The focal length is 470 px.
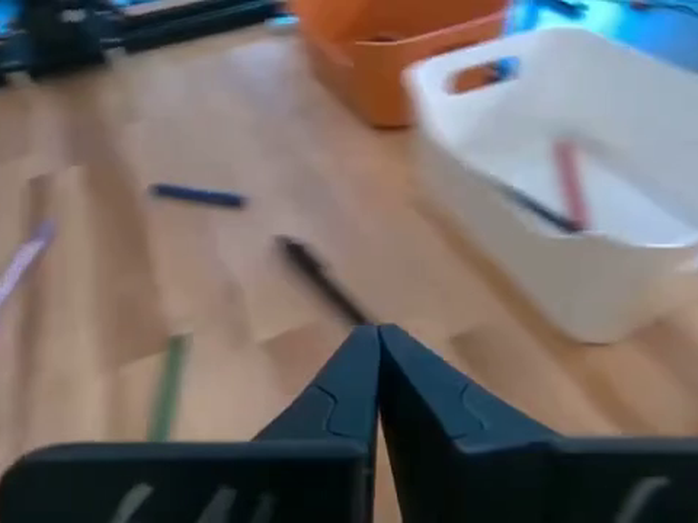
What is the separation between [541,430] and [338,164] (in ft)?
1.07

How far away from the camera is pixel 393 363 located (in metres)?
0.09

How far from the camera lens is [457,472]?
5.6 centimetres

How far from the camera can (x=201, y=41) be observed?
565 mm

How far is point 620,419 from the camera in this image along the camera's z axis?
221 mm

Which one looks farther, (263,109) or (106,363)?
(263,109)

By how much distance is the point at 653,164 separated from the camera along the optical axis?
0.31 meters

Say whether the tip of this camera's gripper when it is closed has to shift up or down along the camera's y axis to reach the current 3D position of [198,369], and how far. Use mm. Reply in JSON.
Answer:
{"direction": "down", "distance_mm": 40}

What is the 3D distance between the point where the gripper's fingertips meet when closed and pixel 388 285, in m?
0.18

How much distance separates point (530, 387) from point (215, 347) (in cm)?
16.6

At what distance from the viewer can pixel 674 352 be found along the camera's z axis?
244 mm

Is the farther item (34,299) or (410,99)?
(410,99)

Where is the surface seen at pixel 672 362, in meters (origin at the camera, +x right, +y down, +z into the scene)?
(0.163, 0.051, 0.240)

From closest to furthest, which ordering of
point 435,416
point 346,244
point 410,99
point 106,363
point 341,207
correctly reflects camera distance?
point 435,416, point 106,363, point 346,244, point 341,207, point 410,99

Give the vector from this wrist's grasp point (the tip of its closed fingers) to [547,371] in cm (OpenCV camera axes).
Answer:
(9.3, 3.7, 13.1)

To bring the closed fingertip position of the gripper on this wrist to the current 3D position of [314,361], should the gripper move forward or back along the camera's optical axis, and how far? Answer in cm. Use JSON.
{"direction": "forward", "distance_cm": 14.2}

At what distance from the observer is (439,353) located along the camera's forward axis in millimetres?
251

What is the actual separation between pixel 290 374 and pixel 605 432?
15.2 cm

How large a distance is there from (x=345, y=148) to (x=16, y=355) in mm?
269

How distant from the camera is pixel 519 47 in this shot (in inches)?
13.04

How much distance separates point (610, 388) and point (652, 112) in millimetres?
181

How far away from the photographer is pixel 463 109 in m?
0.34

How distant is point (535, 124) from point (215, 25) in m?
0.42

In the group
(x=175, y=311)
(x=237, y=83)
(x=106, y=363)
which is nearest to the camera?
(x=106, y=363)

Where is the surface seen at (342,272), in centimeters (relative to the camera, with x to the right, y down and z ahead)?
(-0.4, 0.7, 29.4)

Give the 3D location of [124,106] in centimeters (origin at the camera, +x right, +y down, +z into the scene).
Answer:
(-22.5, -15.5, 46.4)

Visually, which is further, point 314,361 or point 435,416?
point 314,361
